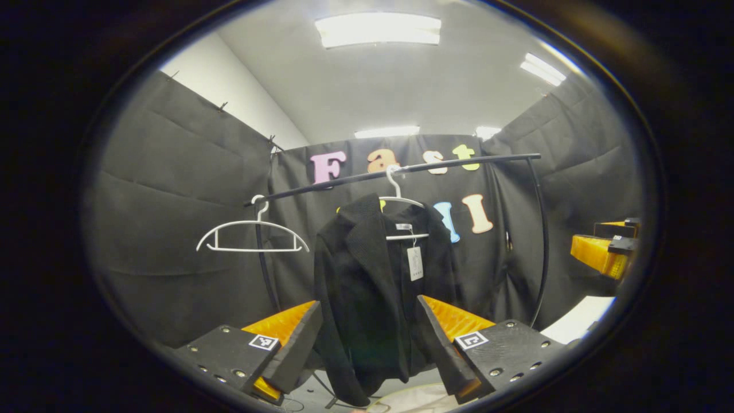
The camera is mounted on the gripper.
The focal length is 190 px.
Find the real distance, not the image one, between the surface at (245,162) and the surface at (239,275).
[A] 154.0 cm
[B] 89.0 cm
B
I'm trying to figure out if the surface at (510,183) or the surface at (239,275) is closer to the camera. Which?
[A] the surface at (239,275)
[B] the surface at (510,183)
A
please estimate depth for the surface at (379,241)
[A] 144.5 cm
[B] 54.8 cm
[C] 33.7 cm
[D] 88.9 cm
C
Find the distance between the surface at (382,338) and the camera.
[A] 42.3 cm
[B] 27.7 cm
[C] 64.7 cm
B
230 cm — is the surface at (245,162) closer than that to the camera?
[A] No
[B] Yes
B
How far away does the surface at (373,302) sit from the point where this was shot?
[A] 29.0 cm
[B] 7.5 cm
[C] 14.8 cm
A
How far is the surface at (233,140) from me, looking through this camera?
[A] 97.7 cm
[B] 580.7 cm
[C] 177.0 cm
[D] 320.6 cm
A
